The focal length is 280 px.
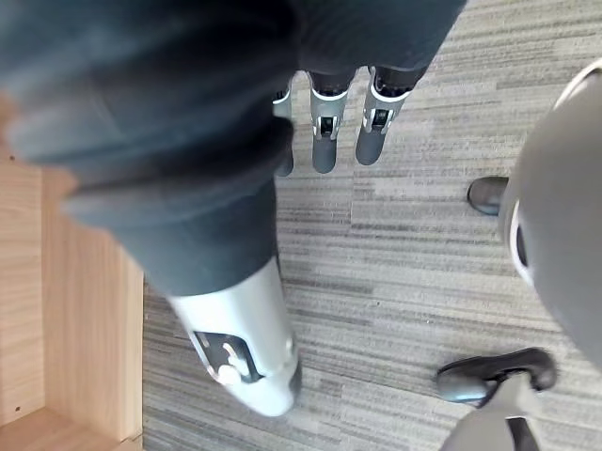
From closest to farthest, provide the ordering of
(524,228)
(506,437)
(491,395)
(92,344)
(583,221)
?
(583,221) → (524,228) → (506,437) → (491,395) → (92,344)

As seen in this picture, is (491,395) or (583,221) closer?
(583,221)

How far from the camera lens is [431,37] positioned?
2.77 inches

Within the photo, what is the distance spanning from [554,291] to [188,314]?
0.16 metres

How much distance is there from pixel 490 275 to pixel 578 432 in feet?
0.98

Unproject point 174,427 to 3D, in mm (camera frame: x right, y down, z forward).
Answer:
(-330, 538, 802)

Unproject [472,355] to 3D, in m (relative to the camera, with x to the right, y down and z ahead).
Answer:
(0.333, 0.221, 0.528)

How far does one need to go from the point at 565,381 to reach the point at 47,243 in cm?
129.5

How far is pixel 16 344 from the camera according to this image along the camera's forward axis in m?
0.83

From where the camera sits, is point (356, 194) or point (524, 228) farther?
point (356, 194)

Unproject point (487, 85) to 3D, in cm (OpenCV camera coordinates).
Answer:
(34.7, -26.9, 50.7)

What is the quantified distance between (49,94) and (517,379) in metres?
0.64

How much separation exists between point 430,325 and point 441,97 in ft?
1.42

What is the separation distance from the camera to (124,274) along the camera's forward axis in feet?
2.54

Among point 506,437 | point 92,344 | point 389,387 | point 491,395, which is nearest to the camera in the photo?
point 506,437

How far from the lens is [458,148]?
0.52m

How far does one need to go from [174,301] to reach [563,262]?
15.6cm

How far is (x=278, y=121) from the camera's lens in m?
0.06

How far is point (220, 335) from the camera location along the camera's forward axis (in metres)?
0.07

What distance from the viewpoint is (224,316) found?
0.226 feet

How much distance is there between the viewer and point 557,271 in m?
0.13

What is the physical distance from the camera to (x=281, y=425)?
67.7cm

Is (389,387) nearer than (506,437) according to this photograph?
No
